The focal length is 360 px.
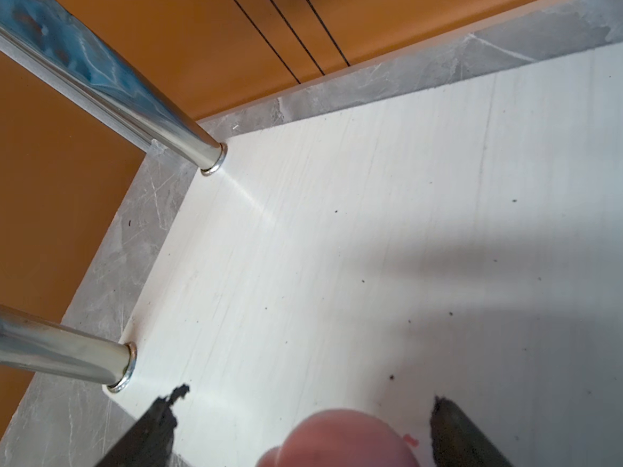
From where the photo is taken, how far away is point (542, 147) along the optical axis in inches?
5.55

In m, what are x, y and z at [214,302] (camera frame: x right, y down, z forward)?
(-0.060, 0.038, 0.218)

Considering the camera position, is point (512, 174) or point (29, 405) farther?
point (29, 405)

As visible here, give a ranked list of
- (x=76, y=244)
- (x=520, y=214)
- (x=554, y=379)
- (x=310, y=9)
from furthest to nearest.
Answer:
(x=76, y=244), (x=310, y=9), (x=520, y=214), (x=554, y=379)

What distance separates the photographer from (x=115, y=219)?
0.55m

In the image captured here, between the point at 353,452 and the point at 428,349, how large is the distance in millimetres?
66

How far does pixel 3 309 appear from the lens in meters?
0.20

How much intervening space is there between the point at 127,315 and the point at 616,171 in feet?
1.42

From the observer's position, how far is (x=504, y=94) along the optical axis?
160 millimetres

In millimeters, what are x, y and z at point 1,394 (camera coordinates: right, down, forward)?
(-424, 205, 489)

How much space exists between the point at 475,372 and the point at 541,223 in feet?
0.18

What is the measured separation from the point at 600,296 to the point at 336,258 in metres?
0.10

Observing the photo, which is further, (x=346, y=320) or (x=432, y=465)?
(x=346, y=320)

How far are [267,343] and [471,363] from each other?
0.311 ft

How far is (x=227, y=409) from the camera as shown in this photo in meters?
0.18

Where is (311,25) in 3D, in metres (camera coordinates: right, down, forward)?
(-0.001, -0.202, 0.361)

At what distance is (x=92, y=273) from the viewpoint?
0.52 meters

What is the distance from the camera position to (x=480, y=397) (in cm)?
12.0

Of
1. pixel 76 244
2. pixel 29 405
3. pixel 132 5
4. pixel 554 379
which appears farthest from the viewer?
pixel 76 244

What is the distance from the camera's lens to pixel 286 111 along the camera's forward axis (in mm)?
390

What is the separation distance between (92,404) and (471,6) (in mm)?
504

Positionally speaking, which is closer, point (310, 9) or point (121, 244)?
point (310, 9)

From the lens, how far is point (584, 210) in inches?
4.88
